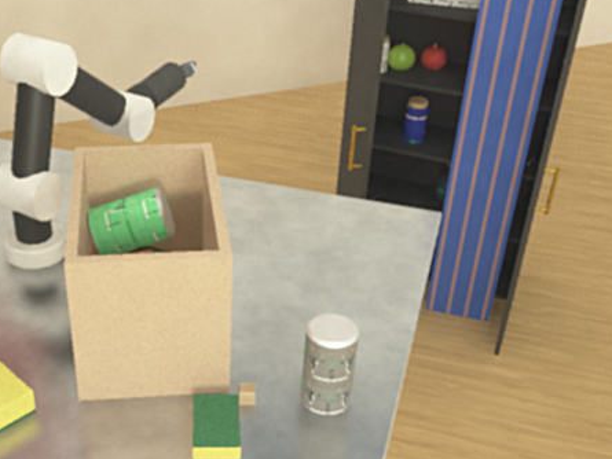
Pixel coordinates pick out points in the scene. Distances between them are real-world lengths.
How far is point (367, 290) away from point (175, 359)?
380 mm

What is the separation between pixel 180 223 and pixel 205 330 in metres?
0.287

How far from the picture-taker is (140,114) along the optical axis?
4.927 ft

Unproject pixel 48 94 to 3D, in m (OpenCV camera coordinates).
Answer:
(-0.379, -0.201, 1.290)

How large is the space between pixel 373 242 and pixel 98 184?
0.481 metres

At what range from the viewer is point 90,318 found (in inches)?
42.31

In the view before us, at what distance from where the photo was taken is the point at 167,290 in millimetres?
1072

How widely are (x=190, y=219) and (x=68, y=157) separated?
1.540ft

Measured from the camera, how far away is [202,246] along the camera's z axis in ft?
4.555

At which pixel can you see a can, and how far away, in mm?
(329, 363), 1103 mm

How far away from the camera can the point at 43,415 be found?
1.114 meters

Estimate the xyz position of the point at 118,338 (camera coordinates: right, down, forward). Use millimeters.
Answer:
(-236, 138, 1099)

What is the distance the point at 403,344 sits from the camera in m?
1.290

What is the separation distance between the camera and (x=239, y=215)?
1.564m

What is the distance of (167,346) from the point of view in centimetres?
112.0
